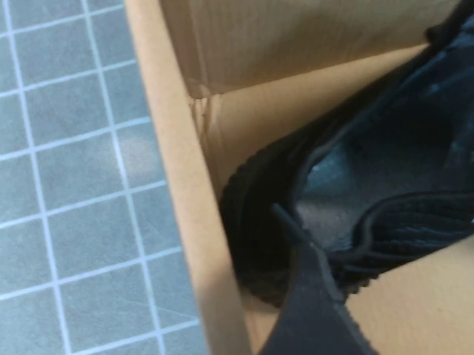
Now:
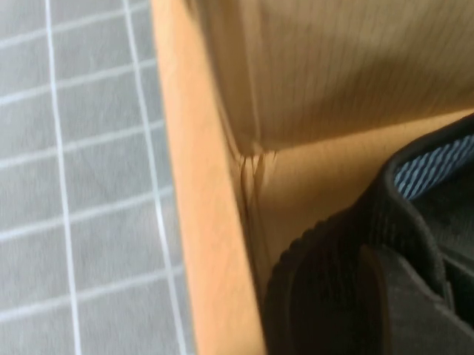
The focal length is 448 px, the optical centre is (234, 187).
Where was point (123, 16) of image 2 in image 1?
out of view
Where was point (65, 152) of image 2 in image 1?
[26, 92]
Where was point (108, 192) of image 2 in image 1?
[68, 127]
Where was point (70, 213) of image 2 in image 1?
[35, 145]
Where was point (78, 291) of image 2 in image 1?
[47, 209]
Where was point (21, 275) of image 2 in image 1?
out of view
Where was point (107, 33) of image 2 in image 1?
out of view
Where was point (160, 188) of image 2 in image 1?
[116, 123]
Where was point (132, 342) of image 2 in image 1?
[98, 247]
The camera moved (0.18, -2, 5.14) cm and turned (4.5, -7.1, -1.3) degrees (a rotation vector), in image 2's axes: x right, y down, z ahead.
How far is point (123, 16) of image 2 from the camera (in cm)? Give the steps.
Same point in image 1: out of view, so can't triangulate
Estimated depth ≈ 28.9 cm
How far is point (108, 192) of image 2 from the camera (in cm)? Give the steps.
Same point in image 1: (68, 127)
Lens distortion: small
Corrected for the turn = (68, 127) rotated by (-4.5, 7.1, 1.3) degrees = (131, 161)
Shift in y = 161 - 192 = -31 px
Pixels from centre = 161 - 187 = -26 px
Depth = (focal length * move down - pixels from centre * move ahead) / shift = (448 * (-2) - (-26) * 5.14) / (-31) = (-896 - (-133.64)) / (-31) = -762.36 / (-31) = 24.6 cm
